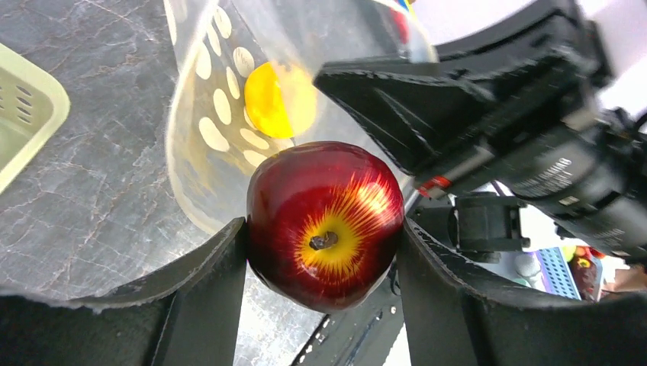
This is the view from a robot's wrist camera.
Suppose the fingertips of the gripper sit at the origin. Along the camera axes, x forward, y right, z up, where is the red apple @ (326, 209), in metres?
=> (-0.033, 0.001, 0.010)
